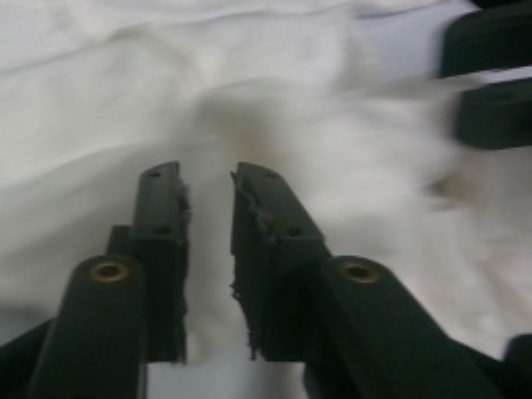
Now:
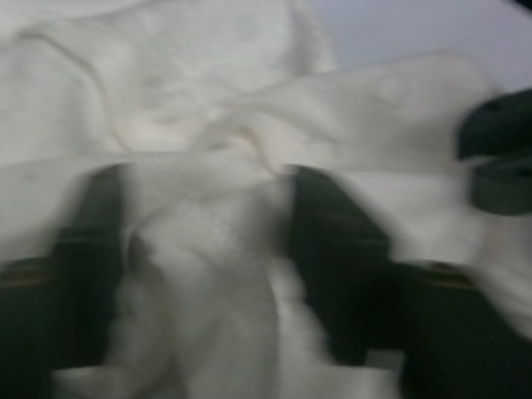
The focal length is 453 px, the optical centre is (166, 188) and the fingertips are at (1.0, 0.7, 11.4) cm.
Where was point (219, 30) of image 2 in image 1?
[285, 48]
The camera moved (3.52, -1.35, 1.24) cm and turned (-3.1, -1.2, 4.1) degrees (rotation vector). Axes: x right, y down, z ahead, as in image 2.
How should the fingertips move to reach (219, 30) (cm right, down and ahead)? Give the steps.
Match in image 1: (285, 48)
Lens distortion: small
Corrected for the turn = (285, 48) rotated by (3.1, 1.2, -4.1) degrees = (286, 11)
Shift in x = 286 - 219 = 67 px
Pixels from centre = 286 - 166 = 120 px
Depth = (focal length × move right - pixels from centre × move ahead) / shift = (453 × 3.52 - 120 × 1.24) / 67 = (1594.56 - 148.8) / 67 = 1445.76 / 67 = 21.6 cm
Right of the camera = (x - centre x) × depth / focal length = (219 - 166) × 21.6 / 453 = 2.5 cm
Down from the camera = (y - centre y) × depth / focal length = (30 - 188) × 21.6 / 453 = -7.5 cm
Offset = (right, down, depth) - fingertips = (2.5, -7.5, 21.6) - (1.0, 0.7, 11.4) = (1.5, -8.2, 10.2) cm
Between the fingers? no
